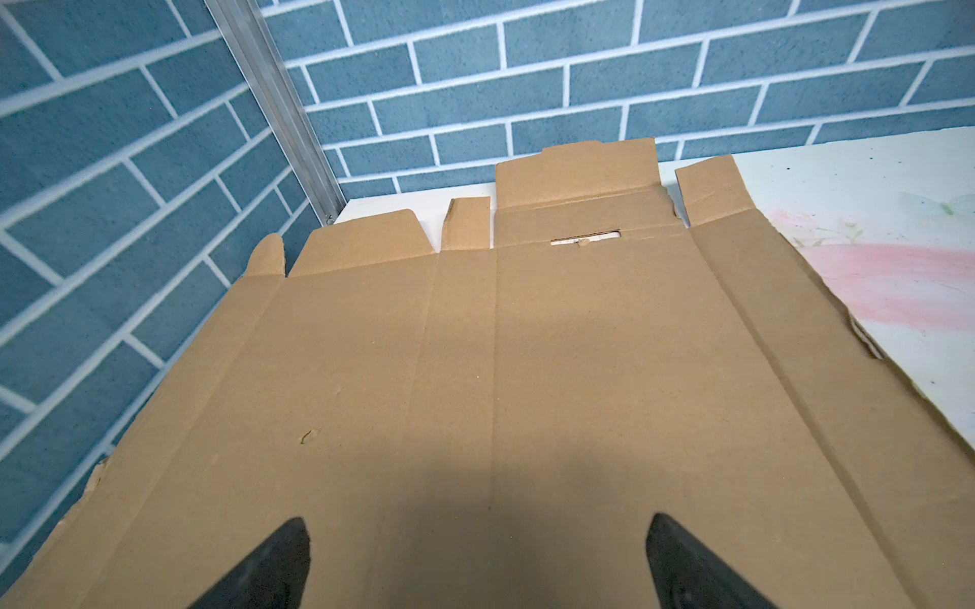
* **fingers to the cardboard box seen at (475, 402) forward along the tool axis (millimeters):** 110
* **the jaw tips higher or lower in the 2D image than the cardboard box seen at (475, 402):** lower
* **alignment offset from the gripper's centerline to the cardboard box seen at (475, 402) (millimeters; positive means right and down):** [3, 44]
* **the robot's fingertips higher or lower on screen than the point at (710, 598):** higher
